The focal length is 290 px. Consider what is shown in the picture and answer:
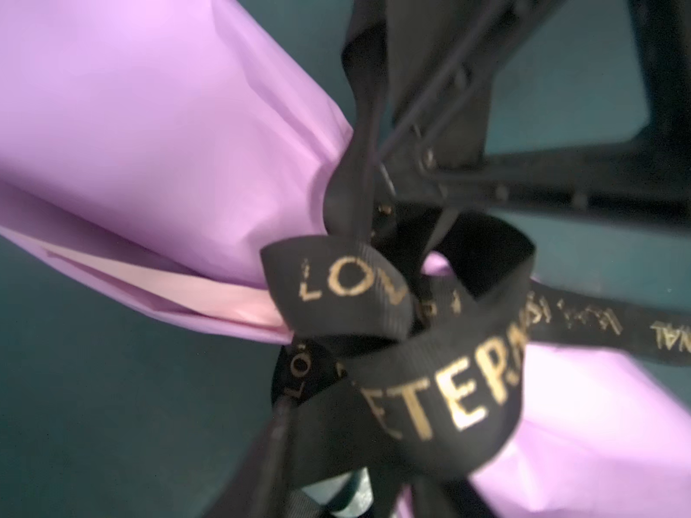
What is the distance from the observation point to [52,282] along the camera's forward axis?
16.6cm

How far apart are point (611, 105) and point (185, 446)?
29.6 centimetres

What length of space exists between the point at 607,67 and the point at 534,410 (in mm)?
189

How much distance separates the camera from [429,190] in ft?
0.27

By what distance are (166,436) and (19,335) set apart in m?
0.10

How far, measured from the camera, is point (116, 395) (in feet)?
0.52

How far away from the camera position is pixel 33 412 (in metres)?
0.16

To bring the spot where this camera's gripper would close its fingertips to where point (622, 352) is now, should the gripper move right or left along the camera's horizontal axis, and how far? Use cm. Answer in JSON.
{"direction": "right", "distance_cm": 11.5}

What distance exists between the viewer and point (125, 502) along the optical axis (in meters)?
0.15

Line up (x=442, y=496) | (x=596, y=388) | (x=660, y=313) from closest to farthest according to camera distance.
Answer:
(x=442, y=496) < (x=596, y=388) < (x=660, y=313)

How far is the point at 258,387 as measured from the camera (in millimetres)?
156

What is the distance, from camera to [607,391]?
114mm

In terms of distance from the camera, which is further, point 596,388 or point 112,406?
point 112,406

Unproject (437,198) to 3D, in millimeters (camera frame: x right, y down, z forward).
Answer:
(26, -16, 82)

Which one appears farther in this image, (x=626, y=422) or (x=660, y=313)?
(x=660, y=313)

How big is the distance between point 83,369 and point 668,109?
240 mm

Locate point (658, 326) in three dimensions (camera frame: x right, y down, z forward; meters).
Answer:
(0.146, 0.029, 0.133)

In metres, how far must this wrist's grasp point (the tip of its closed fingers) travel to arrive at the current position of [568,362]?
0.09

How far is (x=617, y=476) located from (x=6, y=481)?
29.1 cm

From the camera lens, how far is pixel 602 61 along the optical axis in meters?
0.17

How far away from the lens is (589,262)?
15.7cm

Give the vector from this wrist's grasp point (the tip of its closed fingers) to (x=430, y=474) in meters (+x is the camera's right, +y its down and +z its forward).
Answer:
(0.018, -0.005, -0.030)

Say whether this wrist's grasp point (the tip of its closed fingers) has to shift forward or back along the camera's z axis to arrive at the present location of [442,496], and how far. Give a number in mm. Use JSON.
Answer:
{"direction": "back", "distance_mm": 33}

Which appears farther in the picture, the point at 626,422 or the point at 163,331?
the point at 163,331

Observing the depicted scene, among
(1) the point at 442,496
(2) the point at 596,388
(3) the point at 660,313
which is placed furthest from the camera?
(3) the point at 660,313

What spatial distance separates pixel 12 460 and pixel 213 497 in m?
0.11

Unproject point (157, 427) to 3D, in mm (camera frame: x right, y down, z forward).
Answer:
(-99, 83, 156)
